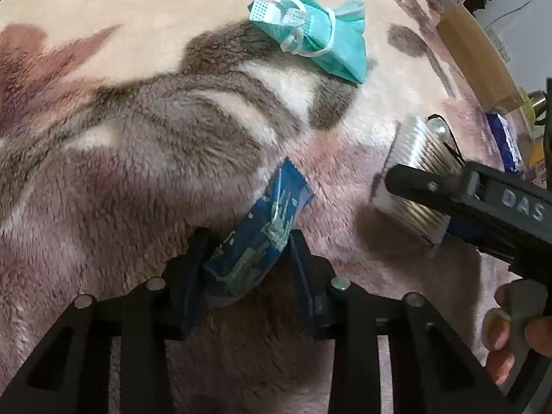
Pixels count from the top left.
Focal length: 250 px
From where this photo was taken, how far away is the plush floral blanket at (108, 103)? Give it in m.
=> 0.107
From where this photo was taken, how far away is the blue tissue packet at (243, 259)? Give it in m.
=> 0.099
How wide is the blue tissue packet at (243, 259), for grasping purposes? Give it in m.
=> 0.023
